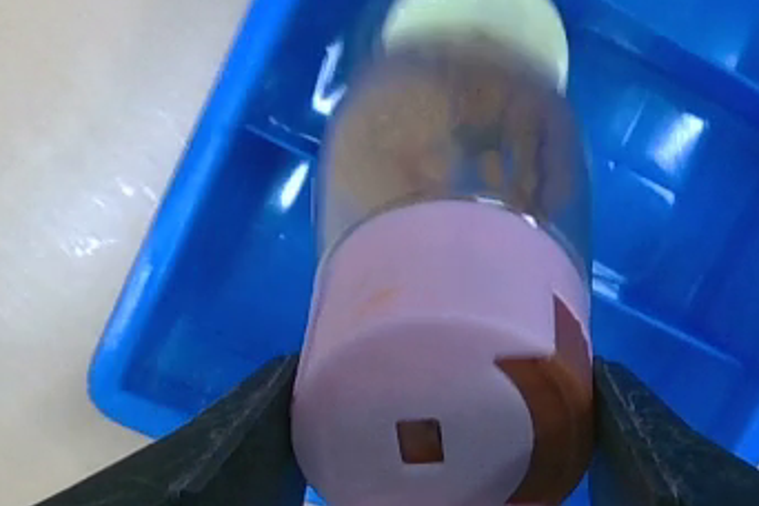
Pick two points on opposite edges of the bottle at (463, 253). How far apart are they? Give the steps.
Real size ≈ 4.5 cm
Endpoints: (320, 253), (587, 253)
Size in the image = 587 - 320 = 267 px
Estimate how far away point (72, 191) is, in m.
0.309
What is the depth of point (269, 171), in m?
0.310
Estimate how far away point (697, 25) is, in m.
0.321
